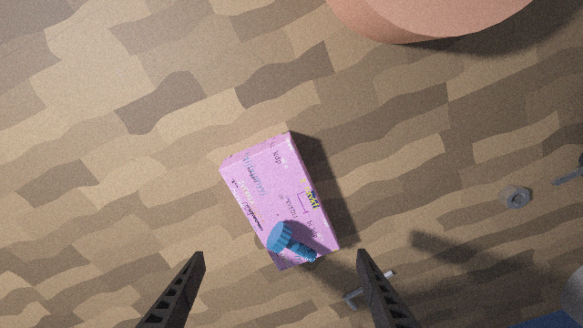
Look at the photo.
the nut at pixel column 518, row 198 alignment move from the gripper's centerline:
Right: 0.18 m and up: 0.01 m.
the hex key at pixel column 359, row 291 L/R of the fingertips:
Right.
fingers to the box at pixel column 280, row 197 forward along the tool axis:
0.03 m.
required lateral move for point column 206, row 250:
Left.
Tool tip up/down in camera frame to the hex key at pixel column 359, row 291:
Down.
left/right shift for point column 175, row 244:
Left: 0.08 m.
